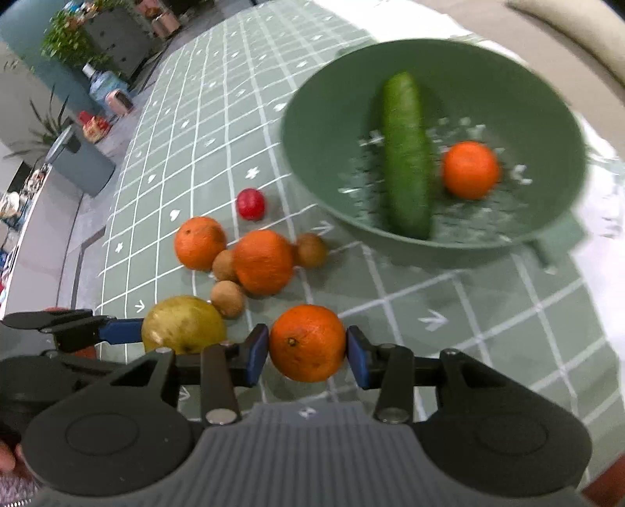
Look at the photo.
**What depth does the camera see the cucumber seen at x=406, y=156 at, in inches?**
About 7.0 inches.

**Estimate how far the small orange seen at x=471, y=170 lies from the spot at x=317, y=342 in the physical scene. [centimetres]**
About 14.9 centimetres.

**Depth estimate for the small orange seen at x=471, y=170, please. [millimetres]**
About 167 millimetres.

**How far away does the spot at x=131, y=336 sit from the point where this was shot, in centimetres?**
About 18.4 centimetres.

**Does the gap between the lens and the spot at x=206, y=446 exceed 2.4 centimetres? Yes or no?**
Yes.

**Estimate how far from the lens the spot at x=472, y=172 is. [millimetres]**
About 167 millimetres.

